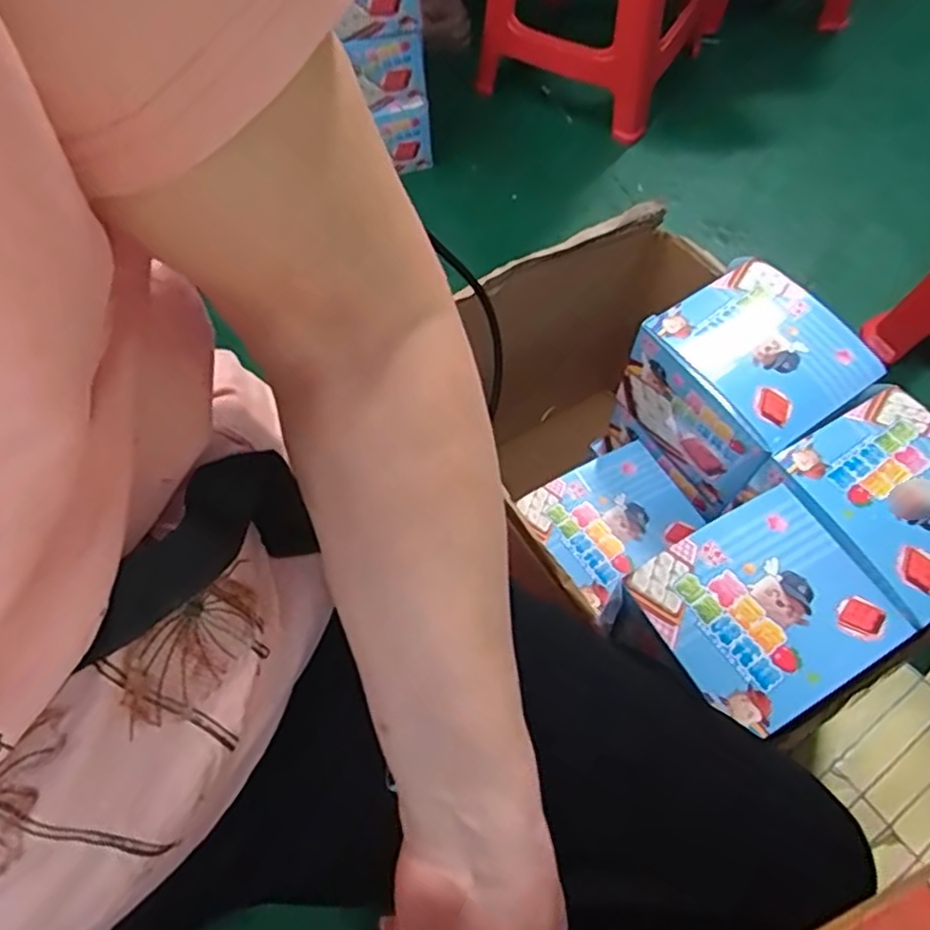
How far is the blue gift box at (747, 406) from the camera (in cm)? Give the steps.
Opposite edges: (615, 447), (804, 287)
True size ≈ 24.8 cm
Apparent size = √((804 − 615)² + (447 − 287)²) = 248 px
Focal length ≈ 700 px
Depth = focal length × true size / apparent size = 700 × 24.8 / 248 = 70.0 cm
